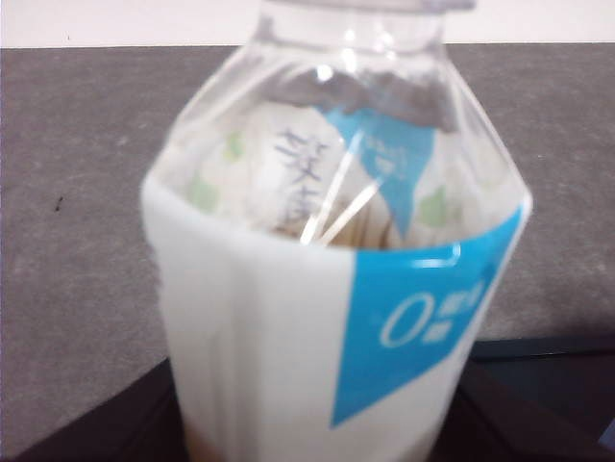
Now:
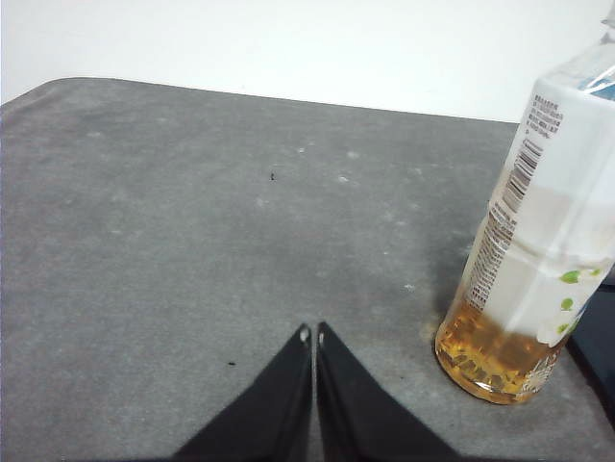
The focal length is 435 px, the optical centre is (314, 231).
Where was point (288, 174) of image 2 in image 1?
[88, 193]
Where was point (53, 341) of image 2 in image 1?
out of view
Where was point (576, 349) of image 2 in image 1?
out of view
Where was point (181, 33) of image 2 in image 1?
out of view
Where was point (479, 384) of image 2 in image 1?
out of view
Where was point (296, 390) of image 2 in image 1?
on the gripper
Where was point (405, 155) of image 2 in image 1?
hidden
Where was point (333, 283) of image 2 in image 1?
hidden
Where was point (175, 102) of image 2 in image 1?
out of view
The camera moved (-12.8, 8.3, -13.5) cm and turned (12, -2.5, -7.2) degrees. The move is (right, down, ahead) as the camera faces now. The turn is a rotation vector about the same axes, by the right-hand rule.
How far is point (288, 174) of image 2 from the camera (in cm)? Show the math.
Same point in image 1: (88, 193)
Lens distortion: small
With the camera's turn undone = (88, 193) rotated by (-12, 2.5, 7.2) degrees = (113, 258)
Shift in x = 113 - 288 = -175 px
Pixels from centre = 113 - 314 = -201 px
Depth = (focal length * move right - pixels from centre * move ahead) / shift = (435 * (-12.8) - (-201) * (-13.5)) / (-175) = (-5568 - 2713.5) / (-175) = -8281.5 / (-175) = 47.3 cm
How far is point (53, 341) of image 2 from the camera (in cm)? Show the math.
Same point in image 1: out of view, so can't triangulate
Estimated depth: about 25.7 cm
